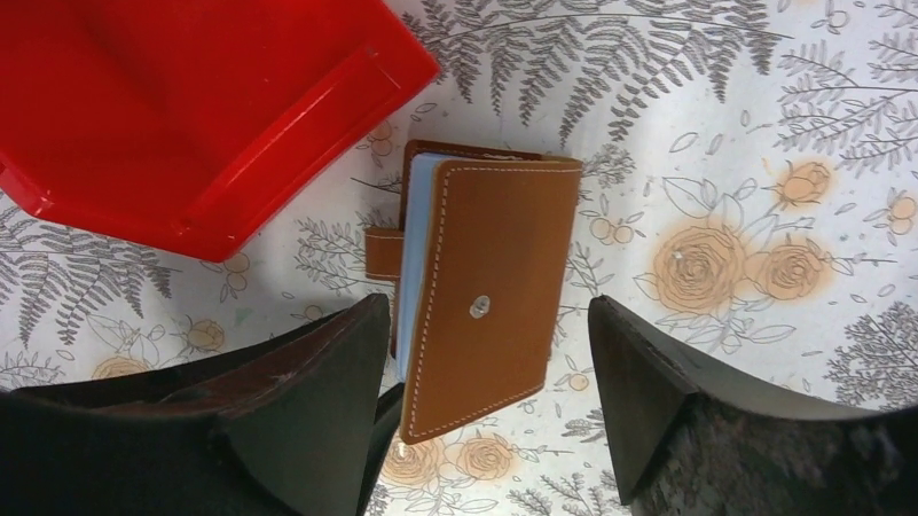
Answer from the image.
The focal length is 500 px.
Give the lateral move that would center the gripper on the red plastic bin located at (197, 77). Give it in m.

left: 0.123

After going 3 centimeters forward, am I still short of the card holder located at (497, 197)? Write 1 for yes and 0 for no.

1

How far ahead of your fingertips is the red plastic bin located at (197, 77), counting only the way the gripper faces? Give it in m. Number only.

0.106

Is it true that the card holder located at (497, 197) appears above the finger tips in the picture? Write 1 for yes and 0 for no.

1

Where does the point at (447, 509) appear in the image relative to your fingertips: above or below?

below

